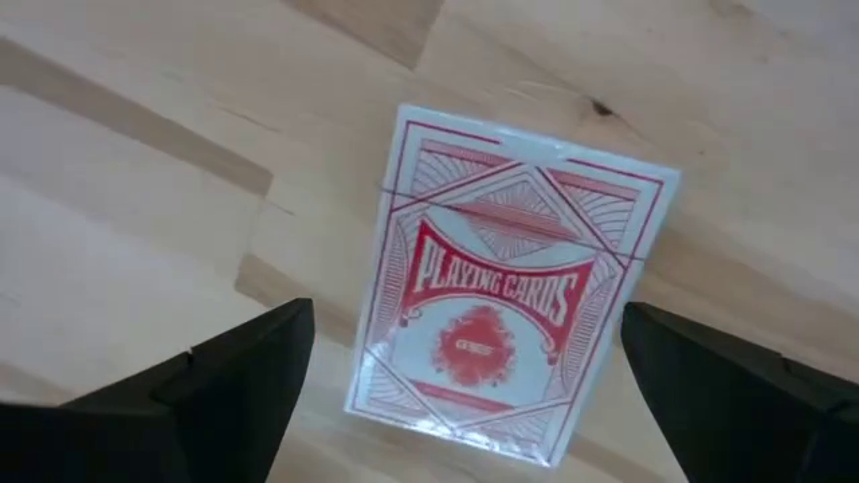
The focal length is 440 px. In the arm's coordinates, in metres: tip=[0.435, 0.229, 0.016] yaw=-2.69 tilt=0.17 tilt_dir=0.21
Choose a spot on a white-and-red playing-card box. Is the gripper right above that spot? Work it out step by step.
White-and-red playing-card box: pixel (524, 213)
Going straight down, the gripper lands at: (472, 309)
Offset right in the image: about 0.011 m
Offset up in the image: about 0.026 m
Image right, in the arm's axes = (cos(yaw), sin(yaw)) = (cos(-2.69), sin(-2.69)) = (-0.900, -0.436)
Image up, in the arm's axes = (-sin(yaw), cos(yaw)) = (0.436, -0.900)
Move = offset right * image right + offset up * image up = 0.011 * (-0.900, -0.436) + 0.026 * (0.436, -0.900) = (0.001, -0.028) m
New position = tip + move = (0.435, 0.229) + (0.001, -0.028) = (0.436, 0.201) m
Length of the move = sqrt(0.001^2 + (-0.028)^2) = 0.028 m
Lined up (within 0.02 m)? 0.028 >= 0.02, so no
